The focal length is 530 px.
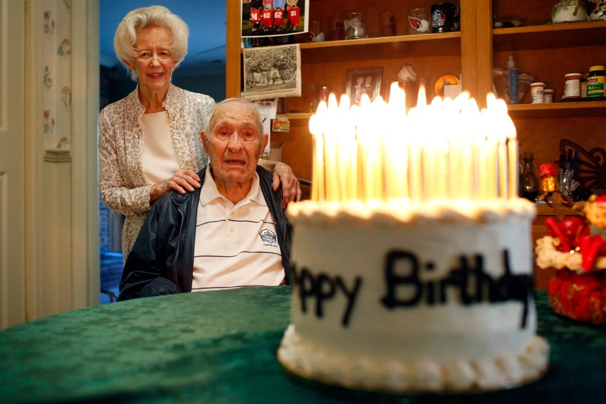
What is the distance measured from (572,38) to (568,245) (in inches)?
86.2

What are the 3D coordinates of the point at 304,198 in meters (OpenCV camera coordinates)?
(0.01, -0.02, 2.93)

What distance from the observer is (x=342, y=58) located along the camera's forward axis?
309 cm

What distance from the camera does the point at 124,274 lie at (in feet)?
5.67

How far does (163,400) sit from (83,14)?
10.5ft

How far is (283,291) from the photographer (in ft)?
4.16

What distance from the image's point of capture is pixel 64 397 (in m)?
0.61

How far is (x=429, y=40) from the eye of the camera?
9.03 ft

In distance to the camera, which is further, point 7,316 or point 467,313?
point 7,316

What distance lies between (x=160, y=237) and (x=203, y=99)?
777 mm

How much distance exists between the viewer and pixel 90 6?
3.31 m

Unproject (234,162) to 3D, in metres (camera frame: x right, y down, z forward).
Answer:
(-0.25, -0.14, 1.91)

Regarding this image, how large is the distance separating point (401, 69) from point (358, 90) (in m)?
0.26

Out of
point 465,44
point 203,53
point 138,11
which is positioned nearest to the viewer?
point 138,11

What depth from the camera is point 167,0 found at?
5234 millimetres

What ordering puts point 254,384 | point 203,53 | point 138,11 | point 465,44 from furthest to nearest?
point 203,53 → point 465,44 → point 138,11 → point 254,384

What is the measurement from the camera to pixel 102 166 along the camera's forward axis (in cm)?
221

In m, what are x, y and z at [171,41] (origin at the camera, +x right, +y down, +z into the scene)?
(-0.54, -0.66, 2.17)

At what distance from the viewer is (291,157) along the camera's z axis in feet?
10.4

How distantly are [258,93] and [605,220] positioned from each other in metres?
2.24

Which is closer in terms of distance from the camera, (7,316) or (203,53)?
(7,316)

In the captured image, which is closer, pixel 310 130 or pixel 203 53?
pixel 310 130

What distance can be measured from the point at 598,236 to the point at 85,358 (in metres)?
0.82
